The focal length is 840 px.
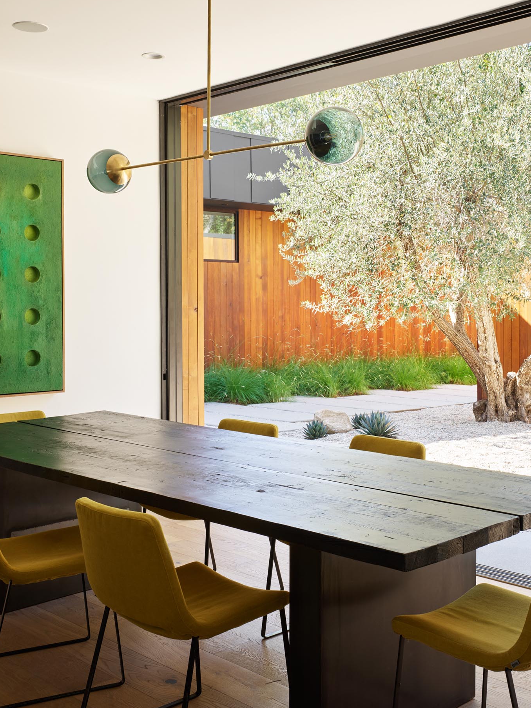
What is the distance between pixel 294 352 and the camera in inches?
425

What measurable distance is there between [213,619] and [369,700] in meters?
0.53

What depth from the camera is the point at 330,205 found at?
7139 mm

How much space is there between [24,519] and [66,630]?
53 centimetres

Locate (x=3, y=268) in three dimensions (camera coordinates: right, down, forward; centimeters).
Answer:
(-153, -50, 500)

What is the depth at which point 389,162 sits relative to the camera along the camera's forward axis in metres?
6.54

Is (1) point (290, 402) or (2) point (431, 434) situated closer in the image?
(2) point (431, 434)

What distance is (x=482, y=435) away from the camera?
679 cm

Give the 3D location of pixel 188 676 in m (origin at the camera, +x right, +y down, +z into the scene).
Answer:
(-0.19, 0.80, 2.09)

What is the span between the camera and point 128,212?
18.3ft

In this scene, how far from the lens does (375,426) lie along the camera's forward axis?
6.89m

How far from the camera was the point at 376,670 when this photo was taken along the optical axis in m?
2.40

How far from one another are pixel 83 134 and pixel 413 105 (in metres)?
2.58

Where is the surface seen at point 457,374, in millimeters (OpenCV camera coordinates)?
(2095, 222, 9076)

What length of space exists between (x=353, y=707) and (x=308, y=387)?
7562 mm

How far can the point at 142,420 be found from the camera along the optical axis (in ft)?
13.4

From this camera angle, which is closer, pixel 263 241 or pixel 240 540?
pixel 240 540

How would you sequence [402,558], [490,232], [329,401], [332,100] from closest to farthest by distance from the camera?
[402,558], [490,232], [332,100], [329,401]

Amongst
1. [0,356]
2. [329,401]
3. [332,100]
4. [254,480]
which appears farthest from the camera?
[329,401]

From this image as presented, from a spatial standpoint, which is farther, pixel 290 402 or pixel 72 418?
pixel 290 402

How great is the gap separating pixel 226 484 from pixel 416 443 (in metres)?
0.85

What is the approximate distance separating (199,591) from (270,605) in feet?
0.84

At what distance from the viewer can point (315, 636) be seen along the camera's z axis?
88.9 inches
